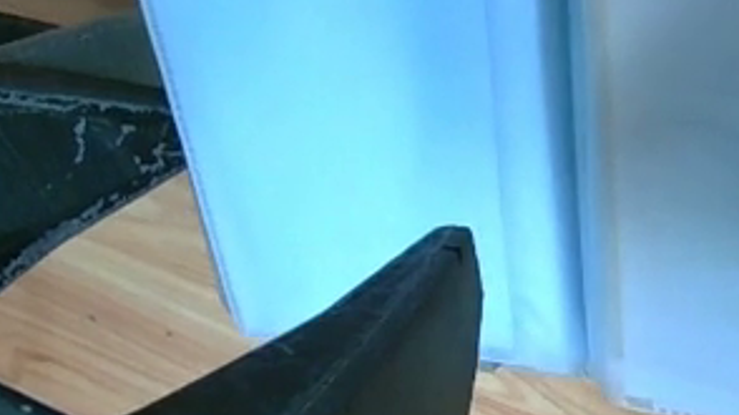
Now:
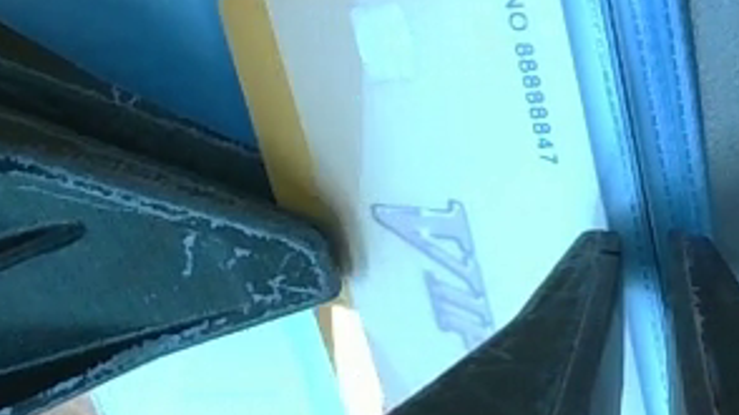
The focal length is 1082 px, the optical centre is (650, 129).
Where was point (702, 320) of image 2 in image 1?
on the gripper
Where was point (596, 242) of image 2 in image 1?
moved
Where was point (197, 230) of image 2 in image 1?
moved
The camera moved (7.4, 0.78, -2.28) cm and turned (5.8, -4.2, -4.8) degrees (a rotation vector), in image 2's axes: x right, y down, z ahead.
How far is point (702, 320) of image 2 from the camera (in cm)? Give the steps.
In image 1: it moves with the camera, so can't triangulate
Depth by eye: about 10.7 cm
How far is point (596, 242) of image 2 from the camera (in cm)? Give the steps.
In image 1: it moved, so can't triangulate
Depth by eye: about 13.6 cm
